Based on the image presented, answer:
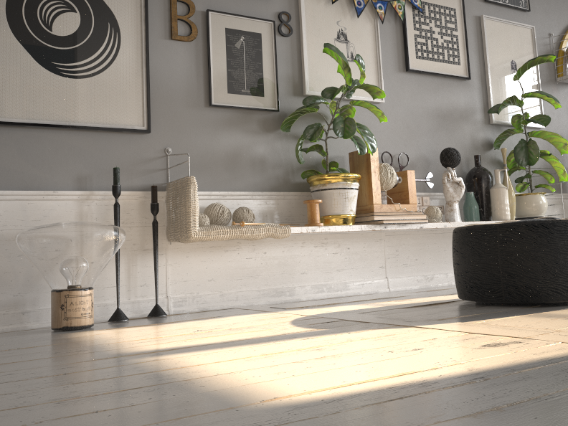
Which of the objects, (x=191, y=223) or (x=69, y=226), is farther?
(x=191, y=223)

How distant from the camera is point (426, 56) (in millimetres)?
4141

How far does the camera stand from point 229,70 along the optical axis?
3.39 m

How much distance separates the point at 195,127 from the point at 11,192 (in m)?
0.94

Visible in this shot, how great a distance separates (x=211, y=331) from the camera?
2.30 metres

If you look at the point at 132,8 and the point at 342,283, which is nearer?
the point at 132,8

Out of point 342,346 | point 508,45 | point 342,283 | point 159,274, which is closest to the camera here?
point 342,346

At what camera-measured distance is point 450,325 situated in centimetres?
206

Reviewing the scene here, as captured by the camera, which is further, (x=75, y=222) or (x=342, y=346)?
(x=75, y=222)

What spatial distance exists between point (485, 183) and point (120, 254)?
2.36 m

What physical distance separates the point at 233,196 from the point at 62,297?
106cm

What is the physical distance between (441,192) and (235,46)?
1.67 m

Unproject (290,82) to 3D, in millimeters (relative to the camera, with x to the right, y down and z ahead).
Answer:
(35, -748, 3607)

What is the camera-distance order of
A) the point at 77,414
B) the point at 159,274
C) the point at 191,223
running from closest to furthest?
the point at 77,414 < the point at 191,223 < the point at 159,274

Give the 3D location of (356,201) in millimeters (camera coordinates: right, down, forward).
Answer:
(390, -61, 3416)

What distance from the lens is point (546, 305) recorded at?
2.51m

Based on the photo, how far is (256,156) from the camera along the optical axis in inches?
136

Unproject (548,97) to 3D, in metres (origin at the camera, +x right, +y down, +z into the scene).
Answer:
(1.79, -0.78, 4.19)

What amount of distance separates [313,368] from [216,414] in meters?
0.41

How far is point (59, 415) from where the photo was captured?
1168 millimetres

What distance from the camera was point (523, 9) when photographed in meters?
4.69

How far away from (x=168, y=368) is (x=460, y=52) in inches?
136

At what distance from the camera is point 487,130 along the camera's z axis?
4.41 meters
